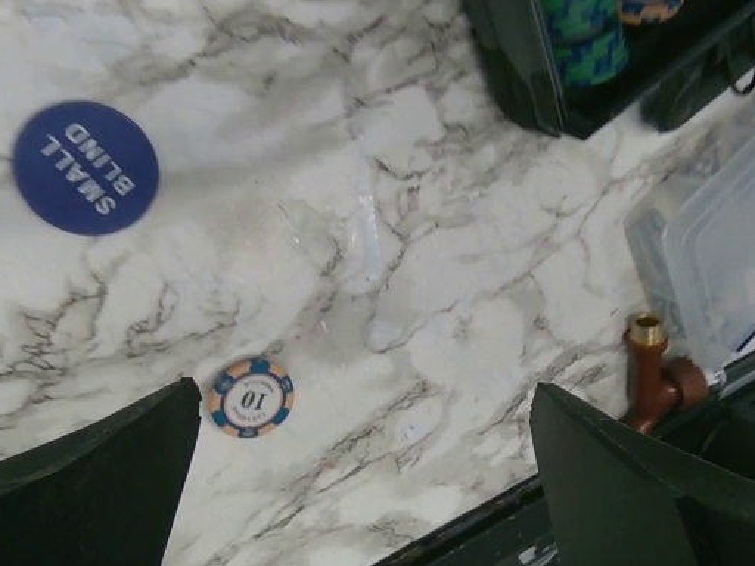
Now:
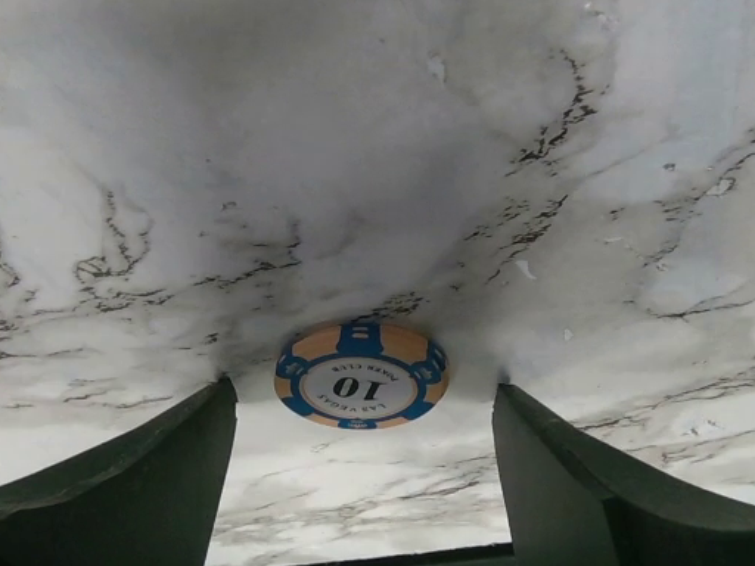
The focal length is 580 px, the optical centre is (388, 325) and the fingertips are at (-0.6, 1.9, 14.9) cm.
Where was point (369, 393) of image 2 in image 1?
[258, 403]
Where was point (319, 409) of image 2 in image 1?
[231, 420]
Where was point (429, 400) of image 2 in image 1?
[287, 406]
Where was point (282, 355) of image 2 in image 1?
[218, 380]
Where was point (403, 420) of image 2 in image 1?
[273, 426]
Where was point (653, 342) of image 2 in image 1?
[376, 369]
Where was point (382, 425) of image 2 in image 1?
[262, 432]
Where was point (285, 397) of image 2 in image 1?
[215, 410]
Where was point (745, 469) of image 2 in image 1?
[436, 469]
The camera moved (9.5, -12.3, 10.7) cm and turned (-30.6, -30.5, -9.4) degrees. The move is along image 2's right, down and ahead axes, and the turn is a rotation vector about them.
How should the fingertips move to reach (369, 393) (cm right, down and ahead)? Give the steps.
In image 1: (258, 403)
Lens distortion: small
With the camera's turn undone = (258, 403) rotated by (30.6, 30.5, 9.4) degrees = (601, 73)
Disparity in y = 73 - 393 = -320 px
Pixels from centre = 73 - 325 = -252 px
Depth = (focal length · move down - pixels from centre · move ahead) / disparity = (580 · (-12.3) - (-252) · 10.7) / (-320) = (-7134 - (-2696.4)) / (-320) = -4437.6 / (-320) = 13.9 cm
Right of the camera = (x - centre x) · depth / focal length = (369 - 388) · 13.9 / 580 = -0.5 cm
Down from the camera = (y - centre y) · depth / focal length = (393 - 325) · 13.9 / 580 = 1.6 cm
From the fingertips = (right, down, depth) - fingertips = (-0.5, 1.6, 13.9) - (-0.6, 1.9, 14.9) = (0.1, -0.3, -1.0) cm
Is that point where the fingertips would close? maybe
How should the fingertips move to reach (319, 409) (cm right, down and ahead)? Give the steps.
In image 1: (231, 420)
Lens distortion: small
With the camera's turn undone = (231, 420) rotated by (30.6, 30.5, 9.4) degrees = (568, 90)
Disparity in y = 90 - 409 = -319 px
Pixels from centre = 90 - 325 = -235 px
Depth = (focal length · move down - pixels from centre · move ahead) / disparity = (580 · (-12.3) - (-235) · 10.7) / (-319) = (-7134 - (-2514.5)) / (-319) = -4619.5 / (-319) = 14.5 cm
Right of the camera = (x - centre x) · depth / focal length = (319 - 388) · 14.5 / 580 = -1.7 cm
Down from the camera = (y - centre y) · depth / focal length = (409 - 325) · 14.5 / 580 = 2.1 cm
From the fingertips = (right, down, depth) - fingertips = (-1.7, 2.1, 14.5) - (-0.6, 1.9, 14.9) = (-1.1, 0.2, -0.4) cm
Is that point where the fingertips would close? yes
